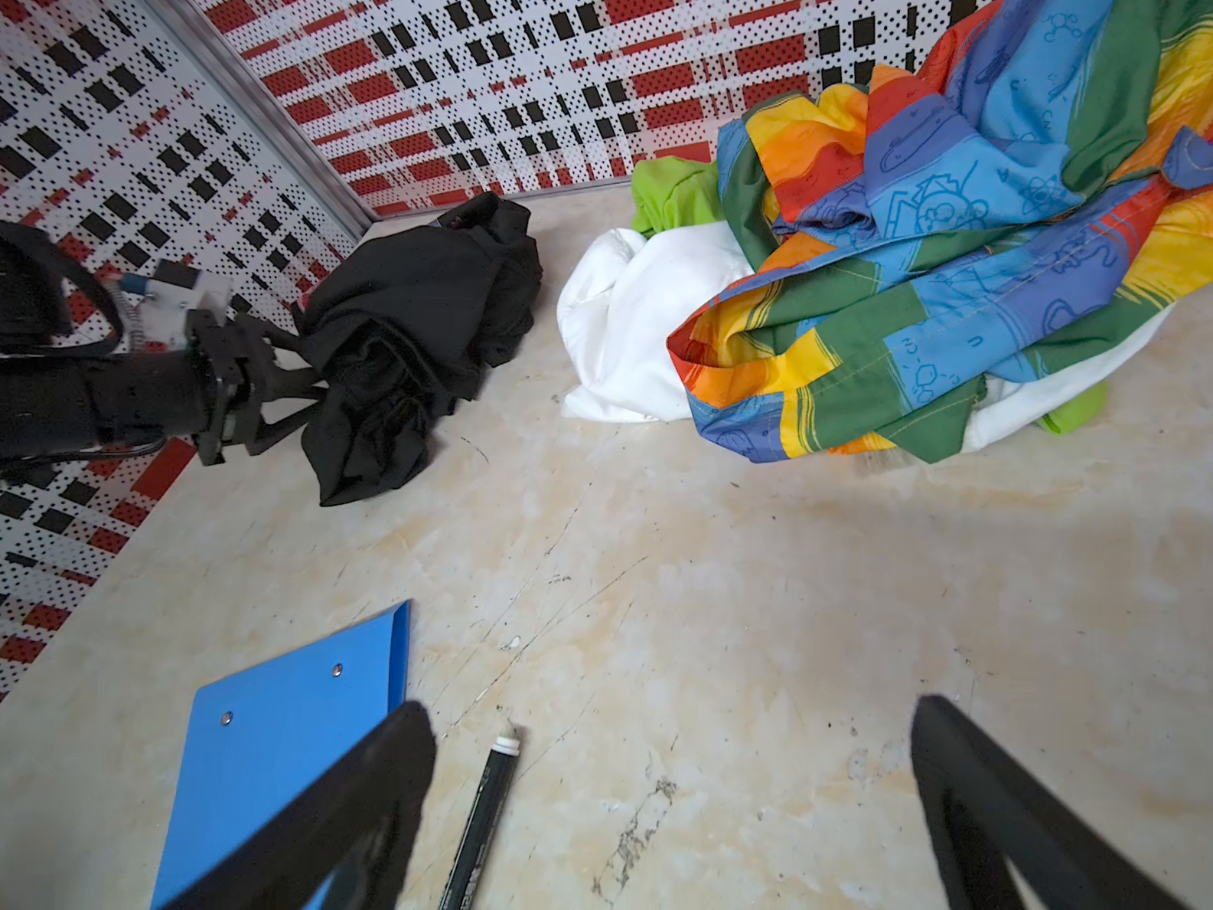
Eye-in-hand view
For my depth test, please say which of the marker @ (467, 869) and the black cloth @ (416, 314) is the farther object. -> black cloth
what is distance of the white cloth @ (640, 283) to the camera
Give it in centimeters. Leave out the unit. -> 37.1
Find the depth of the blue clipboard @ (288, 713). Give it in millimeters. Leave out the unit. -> 336
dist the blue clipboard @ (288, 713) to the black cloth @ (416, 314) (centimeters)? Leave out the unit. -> 28.1
